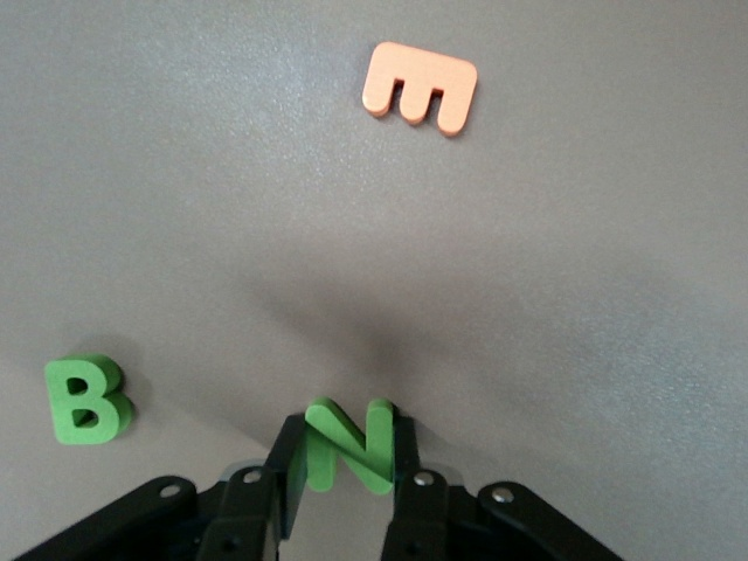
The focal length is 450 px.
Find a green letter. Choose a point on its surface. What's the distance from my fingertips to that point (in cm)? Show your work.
Where the fingertips would meet: pixel (349, 456), depth ≈ 16.4 cm
Green letter: pixel (91, 414), depth ≈ 16.4 cm
Ahead = object depth - fingertip depth = 16.4 - 16.4 = 0.0 cm
Right of the fingertips ≈ -9.4 cm
Down from the fingertips ≈ -1.5 cm
Total distance = √(ahead² + right² + down²) = √(0.0² + (-9.4)² + (-1.5)²) = 9.5 cm
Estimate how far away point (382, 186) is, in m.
0.145
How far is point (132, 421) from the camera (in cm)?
16.5
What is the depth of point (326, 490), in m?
0.157
